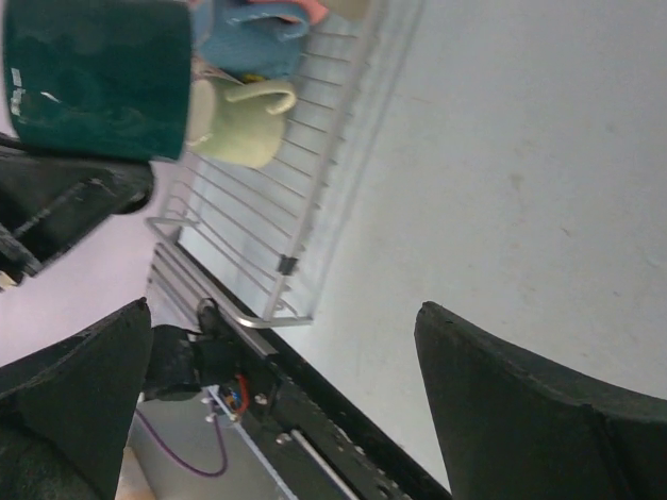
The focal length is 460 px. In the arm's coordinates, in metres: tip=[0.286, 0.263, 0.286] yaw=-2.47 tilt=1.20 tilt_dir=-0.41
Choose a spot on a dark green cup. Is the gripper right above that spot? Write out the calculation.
Dark green cup: pixel (94, 52)
Spot straight below the gripper: (578, 298)
Offset right in the image: about -0.098 m
Offset up in the image: about 0.116 m
Image right, in the arm's axes = (cos(yaw), sin(yaw)) = (cos(-2.47), sin(-2.47)) = (-0.783, -0.622)
Image up, in the arm's axes = (-sin(yaw), cos(yaw)) = (0.622, -0.783)
Move = offset right * image right + offset up * image up = -0.098 * (-0.783, -0.622) + 0.116 * (0.622, -0.783) = (0.149, -0.030) m
Goal = tip + move = (0.286, 0.263) + (0.149, -0.030) = (0.435, 0.233) m
Distance to move = sqrt(0.149^2 + (-0.030)^2) = 0.152 m
Lined up (within 0.02 m)? 0.152 >= 0.02, so no
